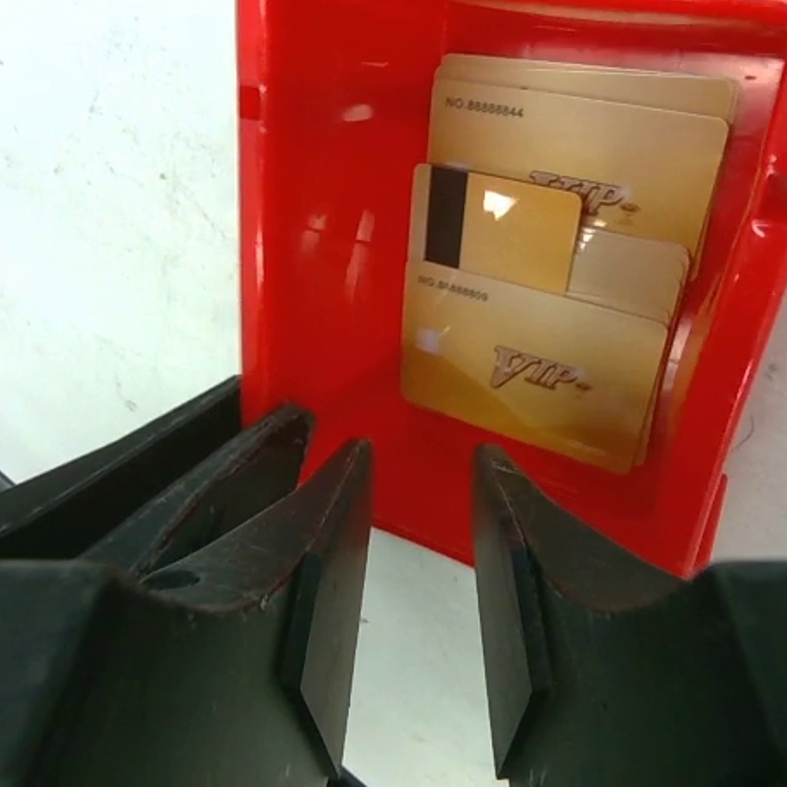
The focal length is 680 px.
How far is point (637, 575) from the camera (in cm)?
7.5
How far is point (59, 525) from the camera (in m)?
0.158
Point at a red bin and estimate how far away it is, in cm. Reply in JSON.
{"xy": [342, 40], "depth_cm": 16.2}
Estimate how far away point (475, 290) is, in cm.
21.6
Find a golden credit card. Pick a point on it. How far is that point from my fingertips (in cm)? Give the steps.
Where the fingertips would meet: at (419, 456), depth ~ 14.9 cm
Golden credit card: at (537, 368), depth ~ 21.6 cm
Forward = object depth - fingertip depth = 21.6 - 14.9 = 6.7 cm
Right of the fingertips ~ 3.6 cm
Down from the fingertips ~ -1.9 cm
Distance = sqrt(forward**2 + right**2 + down**2) = sqrt(6.7**2 + 3.6**2 + (-1.9)**2) = 7.8 cm
